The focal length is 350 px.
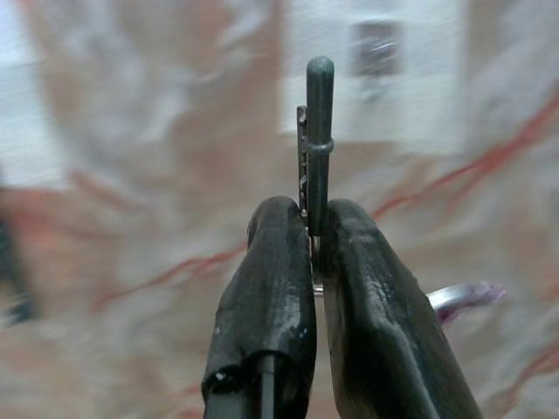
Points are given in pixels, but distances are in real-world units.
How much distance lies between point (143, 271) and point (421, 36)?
0.204 m

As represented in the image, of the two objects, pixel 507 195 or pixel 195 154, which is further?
pixel 507 195

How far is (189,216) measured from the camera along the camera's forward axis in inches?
7.94

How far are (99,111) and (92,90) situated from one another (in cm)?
1.0

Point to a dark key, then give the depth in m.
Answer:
(316, 113), 0.078 m

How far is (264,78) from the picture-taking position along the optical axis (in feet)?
0.590

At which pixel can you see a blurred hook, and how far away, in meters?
(377, 49), 0.181 meters

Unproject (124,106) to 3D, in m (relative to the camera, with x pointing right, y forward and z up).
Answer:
(-0.079, 0.175, 0.051)

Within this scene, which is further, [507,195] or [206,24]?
[507,195]

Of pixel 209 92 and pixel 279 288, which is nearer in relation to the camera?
pixel 279 288

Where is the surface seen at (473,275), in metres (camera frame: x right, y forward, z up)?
(0.135, 0.248, -0.048)

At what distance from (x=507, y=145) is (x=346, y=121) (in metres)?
0.104

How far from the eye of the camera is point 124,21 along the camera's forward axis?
0.162 metres

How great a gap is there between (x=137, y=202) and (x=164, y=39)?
8.6cm

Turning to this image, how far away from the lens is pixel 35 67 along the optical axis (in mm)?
164

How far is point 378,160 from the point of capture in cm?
20.5

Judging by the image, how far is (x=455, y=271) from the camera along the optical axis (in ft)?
0.799

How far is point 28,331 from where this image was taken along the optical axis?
21.2 centimetres

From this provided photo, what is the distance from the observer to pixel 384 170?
208 mm
